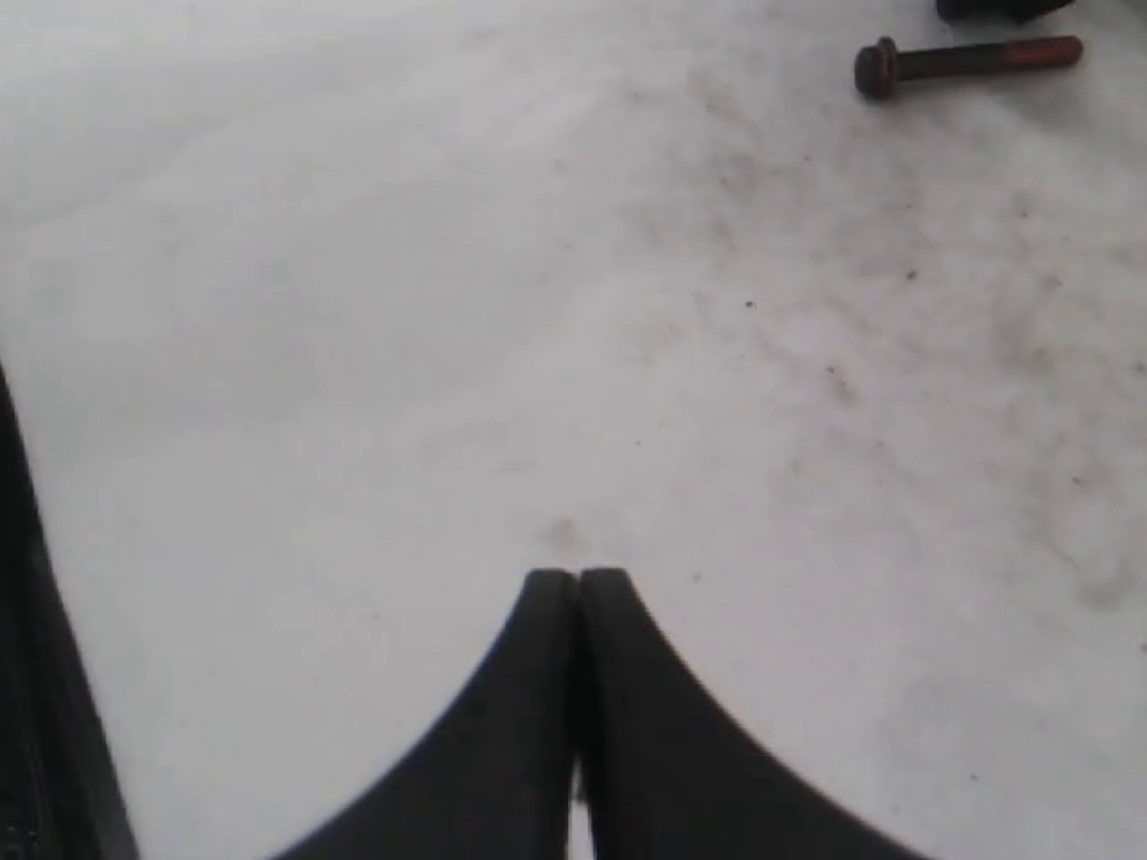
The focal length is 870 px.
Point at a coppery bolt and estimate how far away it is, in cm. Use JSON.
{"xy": [882, 67], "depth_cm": 30.3}
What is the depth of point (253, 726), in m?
0.220
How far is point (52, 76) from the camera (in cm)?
38.5
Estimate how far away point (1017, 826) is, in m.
0.188
